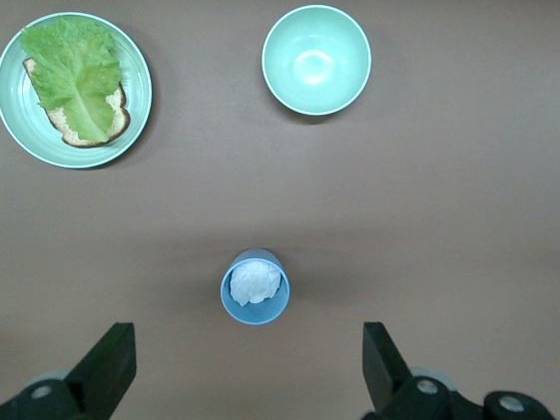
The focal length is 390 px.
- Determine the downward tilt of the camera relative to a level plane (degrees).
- 82 deg
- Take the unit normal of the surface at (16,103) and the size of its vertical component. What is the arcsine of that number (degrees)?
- 70 deg
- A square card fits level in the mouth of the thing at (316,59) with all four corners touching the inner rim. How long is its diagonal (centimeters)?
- 12.5 cm
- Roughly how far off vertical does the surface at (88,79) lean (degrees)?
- 69 deg
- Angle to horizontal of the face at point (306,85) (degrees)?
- 8 deg
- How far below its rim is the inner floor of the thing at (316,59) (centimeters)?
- 3.9 cm
